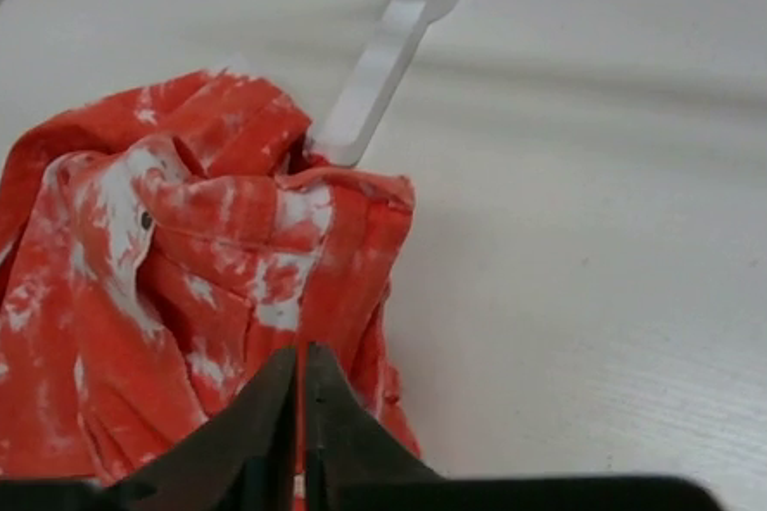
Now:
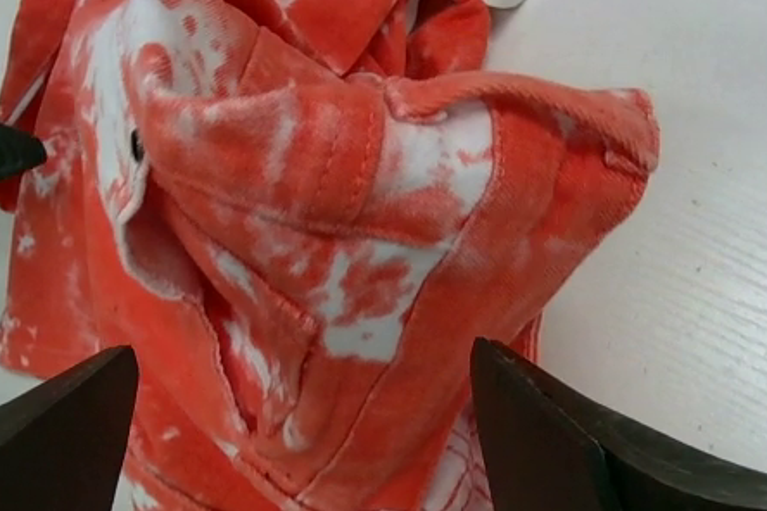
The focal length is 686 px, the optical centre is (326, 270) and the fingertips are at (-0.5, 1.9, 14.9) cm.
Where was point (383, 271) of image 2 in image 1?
[284, 272]
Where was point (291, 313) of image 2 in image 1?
[237, 299]
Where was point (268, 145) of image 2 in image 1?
[221, 202]
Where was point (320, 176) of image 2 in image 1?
[248, 217]
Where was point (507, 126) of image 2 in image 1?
[337, 191]
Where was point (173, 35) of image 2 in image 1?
[161, 165]
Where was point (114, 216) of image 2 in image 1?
[128, 268]
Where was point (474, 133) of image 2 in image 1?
[321, 195]
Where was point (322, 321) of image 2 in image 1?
[255, 301]
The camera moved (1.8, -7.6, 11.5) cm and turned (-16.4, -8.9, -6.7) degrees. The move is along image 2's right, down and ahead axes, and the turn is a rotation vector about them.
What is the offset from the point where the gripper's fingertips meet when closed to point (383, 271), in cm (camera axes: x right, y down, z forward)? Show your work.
In image 1: (284, 272)
Lens distortion: small
Without the rotation = (284, 272) rotated by (16.4, 8.9, 6.7) degrees = (404, 71)
Shift in y = 71 − 271 = -200 px
Pixels from centre = 71 − 270 = -199 px
Depth = (focal length × move down − pixels from centre × move ahead) / shift = (686 × (-7.6) − (-199) × 11.5) / (-200) = (-5213.6 − (-2288.5)) / (-200) = -2925.1 / (-200) = 14.6 cm
Right of the camera = (x − centre x) × depth / focal length = (383 − 326) × 14.6 / 686 = 1.2 cm
Down from the camera = (y − centre y) × depth / focal length = (271 − 270) × 14.6 / 686 = 0.0 cm
Offset = (right, down, depth) − fingertips = (1.2, 0.0, 14.6) − (-0.5, 1.9, 14.9) = (1.7, -1.9, -0.3) cm
Between the fingers? maybe
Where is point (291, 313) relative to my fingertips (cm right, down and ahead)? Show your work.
In image 1: (237, 299)
Lens distortion: small
Without the rotation = (237, 299) rotated by (16.4, 8.9, 6.7) degrees = (352, 95)
Shift in y = 95 − 313 = -218 px
Pixels from centre = 95 − 270 = -175 px
Depth = (focal length × move down − pixels from centre × move ahead) / shift = (686 × (-7.6) − (-175) × 11.5) / (-218) = (-5213.6 − (-2012.5)) / (-218) = -3201.1 / (-218) = 14.7 cm
Right of the camera = (x − centre x) × depth / focal length = (291 − 326) × 14.7 / 686 = -0.8 cm
Down from the camera = (y − centre y) × depth / focal length = (313 − 270) × 14.7 / 686 = 0.9 cm
Offset = (right, down, depth) − fingertips = (-0.8, 0.9, 14.7) − (-0.5, 1.9, 14.9) = (-0.3, -1.0, -0.2) cm
Between the fingers? maybe
